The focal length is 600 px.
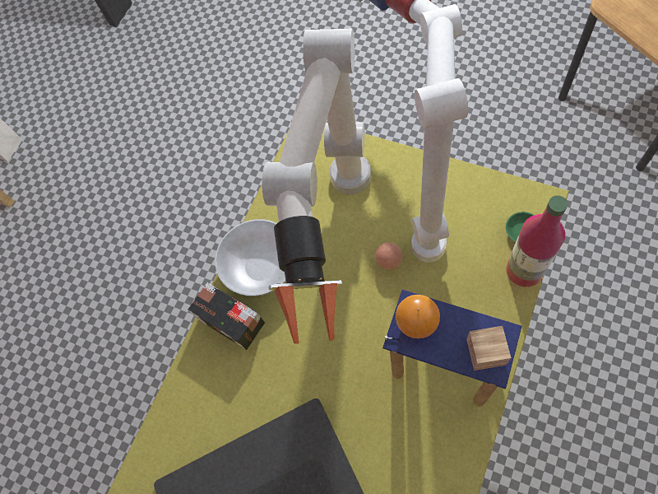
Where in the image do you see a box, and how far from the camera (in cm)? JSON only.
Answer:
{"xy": [226, 315], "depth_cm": 121.7}

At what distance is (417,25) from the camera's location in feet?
8.036

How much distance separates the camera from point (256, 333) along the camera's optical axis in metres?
1.259

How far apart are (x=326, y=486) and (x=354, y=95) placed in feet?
5.285

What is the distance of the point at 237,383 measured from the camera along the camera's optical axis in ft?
4.045

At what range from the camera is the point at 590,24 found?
6.155ft

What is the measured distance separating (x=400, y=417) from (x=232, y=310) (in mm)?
393

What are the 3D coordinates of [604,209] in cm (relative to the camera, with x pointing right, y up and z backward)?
(93.5, 12.7, -204.3)

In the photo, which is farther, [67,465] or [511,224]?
[67,465]

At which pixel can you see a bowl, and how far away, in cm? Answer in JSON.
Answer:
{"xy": [249, 258], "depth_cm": 133.6}

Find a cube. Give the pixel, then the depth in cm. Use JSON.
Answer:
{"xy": [488, 347], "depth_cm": 92.9}

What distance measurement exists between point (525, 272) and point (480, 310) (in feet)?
0.399

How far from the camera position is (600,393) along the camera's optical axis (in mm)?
1812

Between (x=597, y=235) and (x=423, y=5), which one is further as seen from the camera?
(x=597, y=235)

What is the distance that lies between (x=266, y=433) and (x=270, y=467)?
0.063 meters

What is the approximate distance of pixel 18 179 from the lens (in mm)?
2378

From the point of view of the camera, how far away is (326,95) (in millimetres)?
972

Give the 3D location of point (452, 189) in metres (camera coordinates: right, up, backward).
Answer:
(0.278, 0.128, -1.350)

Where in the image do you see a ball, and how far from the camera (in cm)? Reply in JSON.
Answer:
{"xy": [388, 255], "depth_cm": 124.6}

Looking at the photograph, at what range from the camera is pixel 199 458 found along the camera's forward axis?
1.172 meters
